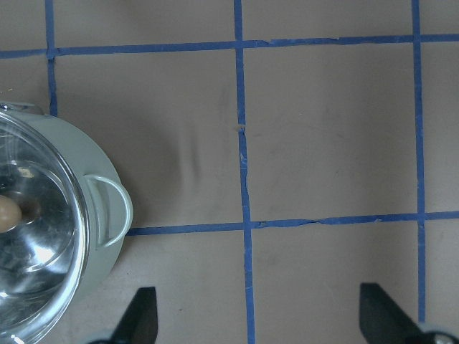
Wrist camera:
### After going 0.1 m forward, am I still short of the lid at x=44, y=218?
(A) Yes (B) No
(A)

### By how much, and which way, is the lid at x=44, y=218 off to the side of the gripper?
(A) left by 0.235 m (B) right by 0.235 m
(A)

